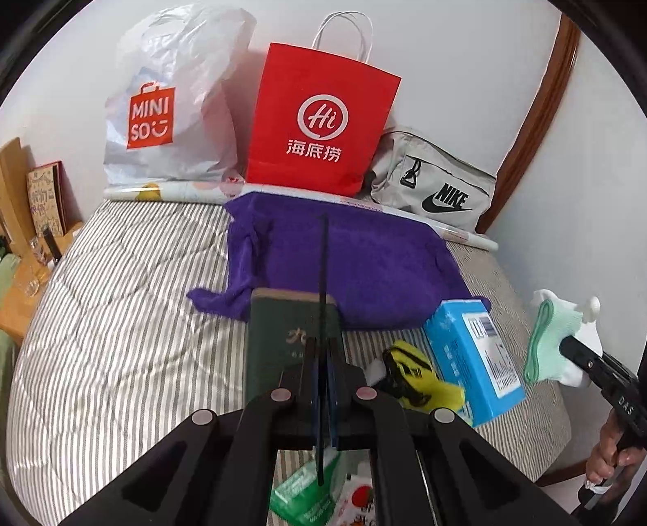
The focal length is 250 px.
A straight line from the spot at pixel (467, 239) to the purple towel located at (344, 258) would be 35.1 centimetres long.
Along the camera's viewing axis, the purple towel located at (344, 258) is 36.3 centimetres out.
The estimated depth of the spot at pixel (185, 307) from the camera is 24.0 centimetres.
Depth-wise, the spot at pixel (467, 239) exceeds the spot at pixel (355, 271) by 17.2 centimetres.
